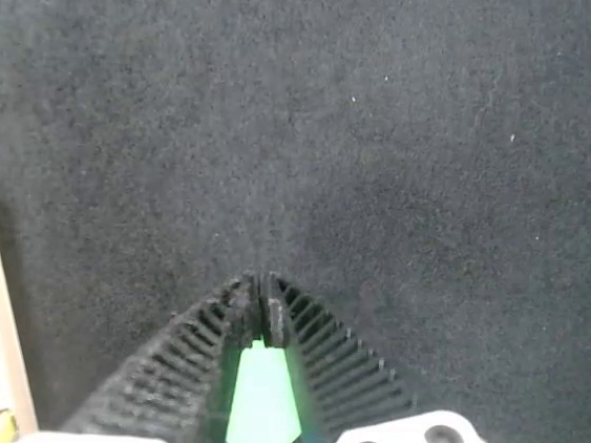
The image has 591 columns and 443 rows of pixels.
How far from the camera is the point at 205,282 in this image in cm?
14.6

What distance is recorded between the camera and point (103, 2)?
139mm

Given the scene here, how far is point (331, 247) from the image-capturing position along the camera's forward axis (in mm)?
144

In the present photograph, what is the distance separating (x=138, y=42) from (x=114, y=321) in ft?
0.277

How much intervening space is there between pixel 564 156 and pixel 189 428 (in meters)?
0.125

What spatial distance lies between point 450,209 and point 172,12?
99 mm

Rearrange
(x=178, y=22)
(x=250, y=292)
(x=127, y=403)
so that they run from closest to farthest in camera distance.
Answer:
(x=127, y=403)
(x=250, y=292)
(x=178, y=22)

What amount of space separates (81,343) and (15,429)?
0.031 metres

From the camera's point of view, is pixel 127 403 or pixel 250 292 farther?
pixel 250 292

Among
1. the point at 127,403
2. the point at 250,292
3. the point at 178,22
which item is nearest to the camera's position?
the point at 127,403

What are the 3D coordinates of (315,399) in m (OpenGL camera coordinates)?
(0.004, -0.032, -0.086)

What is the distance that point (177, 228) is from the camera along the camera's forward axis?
5.71 inches

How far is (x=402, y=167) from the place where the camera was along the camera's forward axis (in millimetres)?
141

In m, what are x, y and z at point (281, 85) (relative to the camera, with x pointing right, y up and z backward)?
(-0.004, 0.040, -0.140)

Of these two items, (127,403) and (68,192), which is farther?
(68,192)

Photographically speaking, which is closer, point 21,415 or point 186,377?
point 186,377

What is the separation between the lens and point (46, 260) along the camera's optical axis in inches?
5.81

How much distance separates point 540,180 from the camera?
5.52 inches

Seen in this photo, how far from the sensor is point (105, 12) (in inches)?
5.48

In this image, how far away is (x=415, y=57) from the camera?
0.139 meters

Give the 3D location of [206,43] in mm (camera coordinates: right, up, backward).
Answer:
(-26, 52, -139)

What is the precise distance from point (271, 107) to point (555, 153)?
3.32 inches
